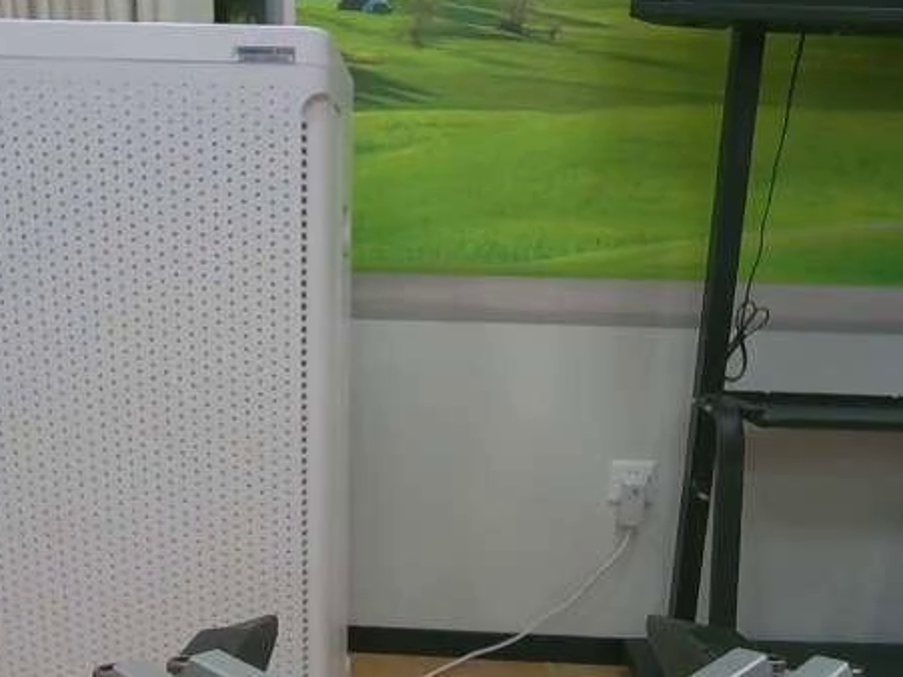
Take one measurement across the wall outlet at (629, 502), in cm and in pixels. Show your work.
Actual size ≈ 12.8 cm
Edge pixels: (628, 528), (633, 462)
Size in pixels = √((633 - 628)² + (528 - 462)²) = 66 px
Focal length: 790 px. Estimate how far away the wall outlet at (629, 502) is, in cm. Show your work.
Depth = focal length · actual size / size in pixels = 790 · 12.8 / 66 = 153.2 cm
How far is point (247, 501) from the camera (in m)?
1.024
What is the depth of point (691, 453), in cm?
138.0
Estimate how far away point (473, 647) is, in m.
1.627
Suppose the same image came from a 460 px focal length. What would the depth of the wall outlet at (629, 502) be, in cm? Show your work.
Depth = focal length · actual size / size in pixels = 460 · 12.8 / 66 = 89.2 cm
